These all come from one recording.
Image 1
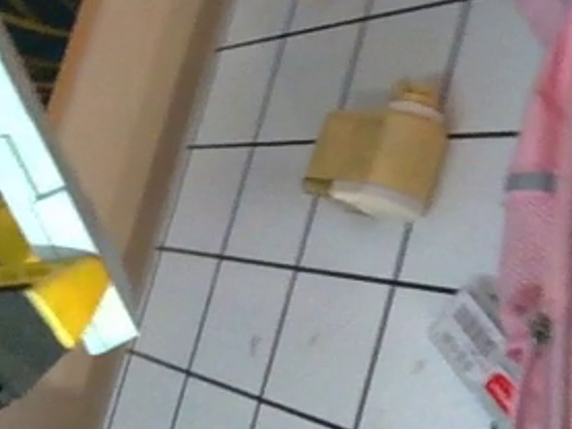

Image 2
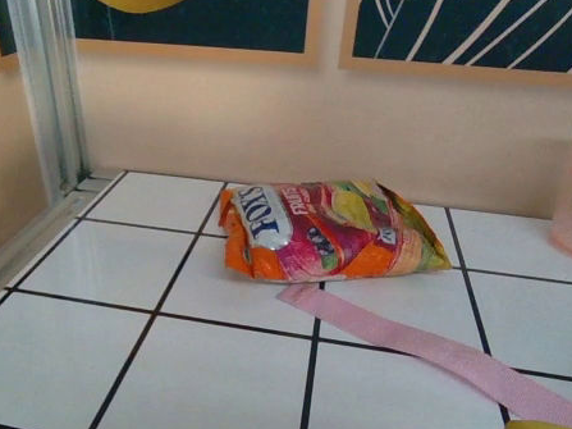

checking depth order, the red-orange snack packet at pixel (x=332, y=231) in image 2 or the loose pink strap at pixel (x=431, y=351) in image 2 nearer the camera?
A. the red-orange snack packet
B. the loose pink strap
B
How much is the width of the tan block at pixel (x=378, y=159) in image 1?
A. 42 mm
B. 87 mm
B
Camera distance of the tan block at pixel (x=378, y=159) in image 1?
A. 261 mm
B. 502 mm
B
